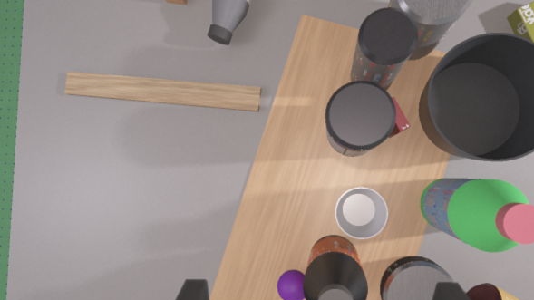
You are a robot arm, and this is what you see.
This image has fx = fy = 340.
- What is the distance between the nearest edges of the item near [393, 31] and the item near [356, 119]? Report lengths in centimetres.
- Roughly 1.4 centimeters
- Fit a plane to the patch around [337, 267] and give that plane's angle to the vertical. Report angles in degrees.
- Roughly 29 degrees
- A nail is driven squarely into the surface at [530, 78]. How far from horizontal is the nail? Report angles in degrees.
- Roughly 7 degrees
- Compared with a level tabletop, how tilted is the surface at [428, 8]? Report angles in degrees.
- Roughly 0 degrees
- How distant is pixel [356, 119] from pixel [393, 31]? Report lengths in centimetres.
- Roughly 8.4 centimeters
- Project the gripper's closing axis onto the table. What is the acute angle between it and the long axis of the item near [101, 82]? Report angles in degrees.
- Roughly 6 degrees
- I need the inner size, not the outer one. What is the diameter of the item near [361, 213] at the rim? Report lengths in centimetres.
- Roughly 5.7 centimeters
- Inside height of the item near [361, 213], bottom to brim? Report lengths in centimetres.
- Roughly 3.7 centimeters
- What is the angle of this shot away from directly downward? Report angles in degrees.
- Roughly 12 degrees
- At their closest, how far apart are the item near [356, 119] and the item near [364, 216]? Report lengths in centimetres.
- Roughly 3.7 centimeters
